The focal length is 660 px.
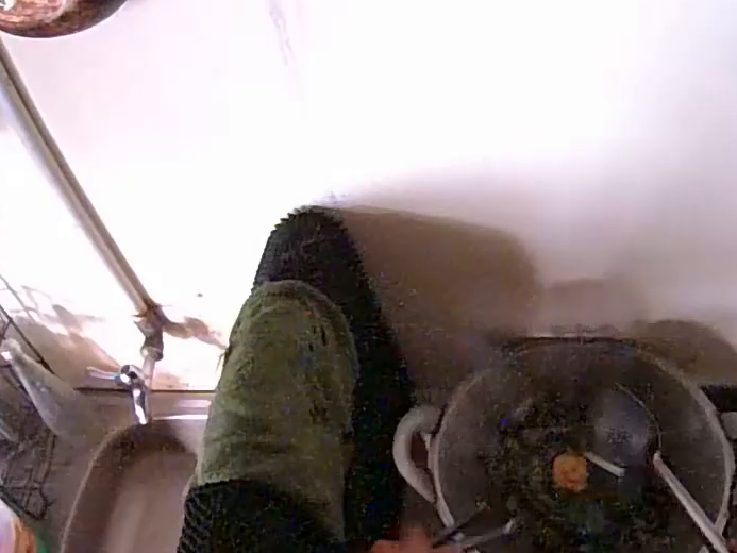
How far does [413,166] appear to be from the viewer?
61.8 cm

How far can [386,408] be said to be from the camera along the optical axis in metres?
0.663

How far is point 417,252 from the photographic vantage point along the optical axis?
0.677 meters

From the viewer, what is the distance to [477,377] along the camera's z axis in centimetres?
72.4

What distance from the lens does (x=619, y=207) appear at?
2.039 feet

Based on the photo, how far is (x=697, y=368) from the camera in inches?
27.62

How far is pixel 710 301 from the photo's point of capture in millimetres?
659
